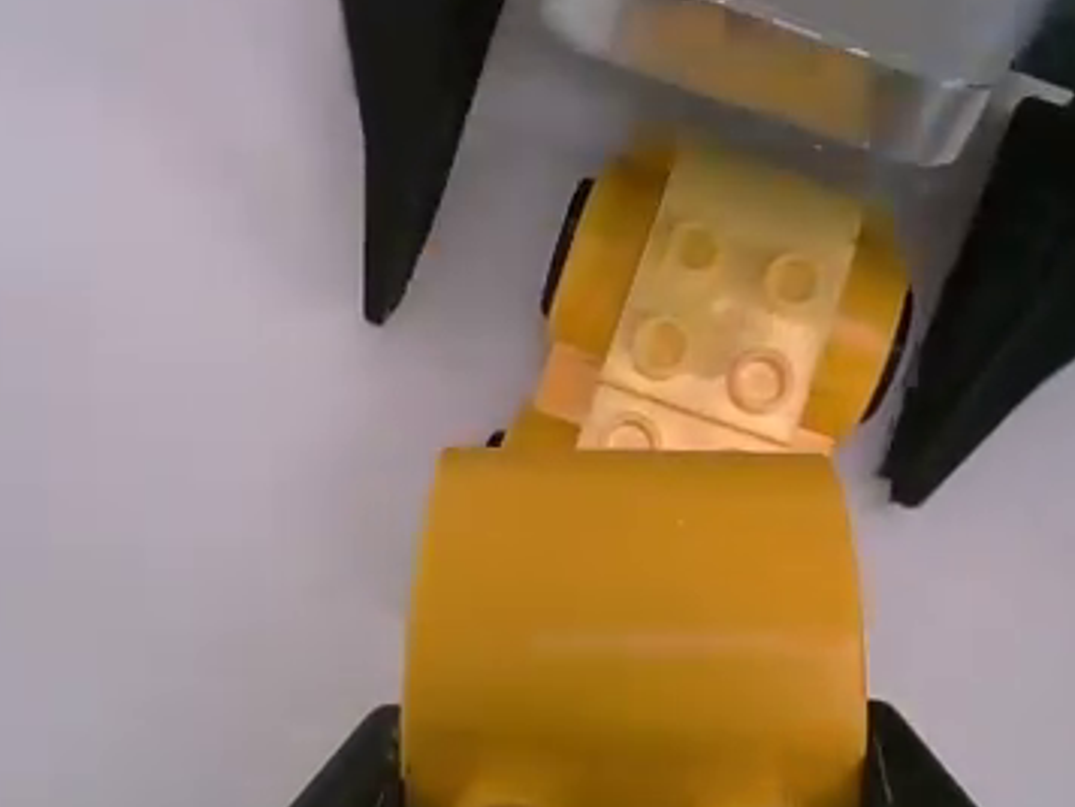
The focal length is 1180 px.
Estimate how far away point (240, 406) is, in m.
0.22
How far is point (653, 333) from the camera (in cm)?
18.1
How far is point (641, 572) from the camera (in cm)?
8.4
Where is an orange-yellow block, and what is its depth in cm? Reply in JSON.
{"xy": [635, 687], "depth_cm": 8.0}
